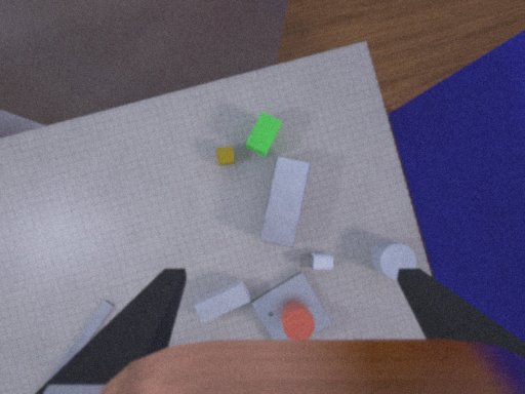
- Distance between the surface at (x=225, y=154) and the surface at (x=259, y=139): 4.2 centimeters
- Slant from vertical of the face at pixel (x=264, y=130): 90 deg
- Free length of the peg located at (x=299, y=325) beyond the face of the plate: 2.4 centimeters
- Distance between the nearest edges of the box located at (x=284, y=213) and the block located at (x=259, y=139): 1.1 centimeters
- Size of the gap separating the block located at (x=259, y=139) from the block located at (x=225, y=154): 1.5 centimeters
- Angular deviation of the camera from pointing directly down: 2 deg
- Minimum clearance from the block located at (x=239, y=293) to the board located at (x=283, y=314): 0.6 centimeters
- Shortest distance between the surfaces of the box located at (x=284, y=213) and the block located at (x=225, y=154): 4.3 centimeters
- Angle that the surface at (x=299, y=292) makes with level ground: 0 deg
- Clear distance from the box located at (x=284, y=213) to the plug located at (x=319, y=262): 1.6 centimeters
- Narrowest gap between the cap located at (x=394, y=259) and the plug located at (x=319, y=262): 4.6 centimeters
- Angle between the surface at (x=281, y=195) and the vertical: 90 deg
